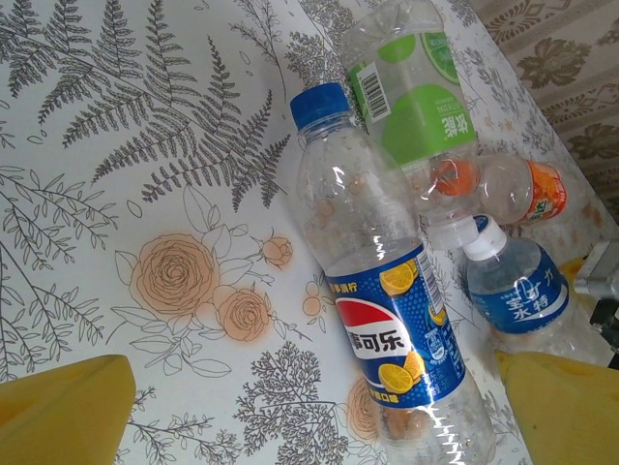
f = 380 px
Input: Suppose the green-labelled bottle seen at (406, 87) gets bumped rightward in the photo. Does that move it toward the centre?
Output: no
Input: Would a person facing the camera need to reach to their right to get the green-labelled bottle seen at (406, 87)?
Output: no
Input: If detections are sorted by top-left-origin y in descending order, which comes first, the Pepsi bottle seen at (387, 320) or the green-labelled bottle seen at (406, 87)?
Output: the Pepsi bottle
